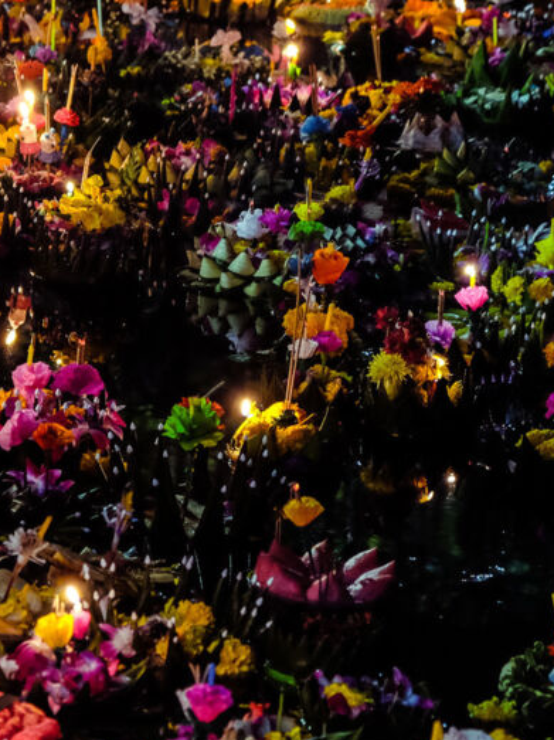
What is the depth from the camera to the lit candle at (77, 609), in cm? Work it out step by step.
Edge pixels: (72, 585), (84, 638)
Physical size across the view ≈ 13.0 cm
Size in the image = sqrt((84 - 72)^2 + (638 - 585)^2) = 54 px
Focal length ≈ 1280 px
Distance = focal length * physical size / size in the image = 1280 * 13.0 / 54 = 308.1 cm
